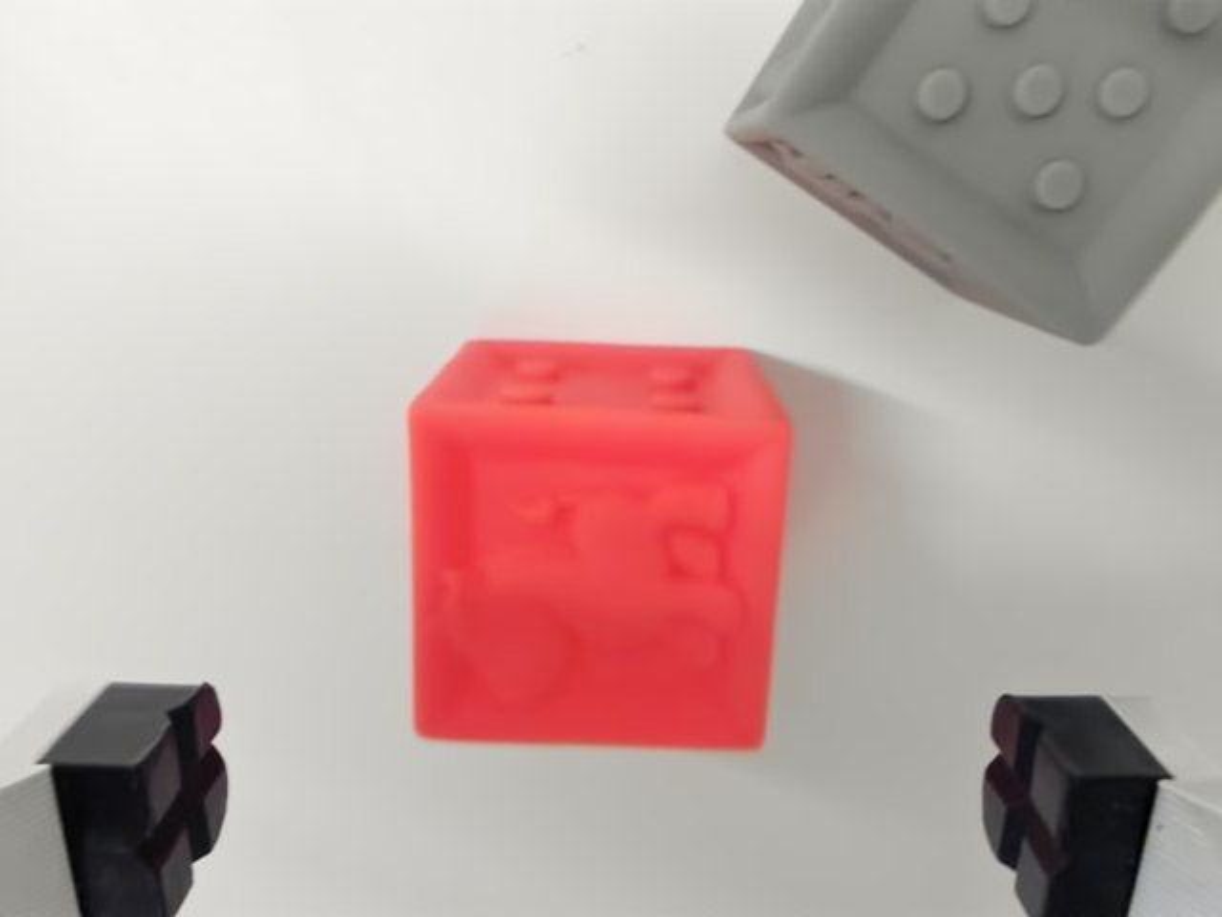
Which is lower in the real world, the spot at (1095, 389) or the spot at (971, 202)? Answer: the spot at (1095, 389)
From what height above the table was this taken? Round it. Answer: about 18 centimeters
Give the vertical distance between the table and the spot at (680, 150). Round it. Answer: about 0 centimeters
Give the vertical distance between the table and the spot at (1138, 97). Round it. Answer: about 5 centimeters
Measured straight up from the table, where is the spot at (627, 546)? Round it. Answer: about 5 centimeters
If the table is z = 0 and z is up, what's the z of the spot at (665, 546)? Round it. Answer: about 5 centimeters
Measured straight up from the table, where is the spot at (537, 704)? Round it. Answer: about 5 centimeters
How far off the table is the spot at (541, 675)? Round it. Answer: about 5 centimeters
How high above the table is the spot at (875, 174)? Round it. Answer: about 5 centimeters
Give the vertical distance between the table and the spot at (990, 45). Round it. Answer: about 5 centimeters
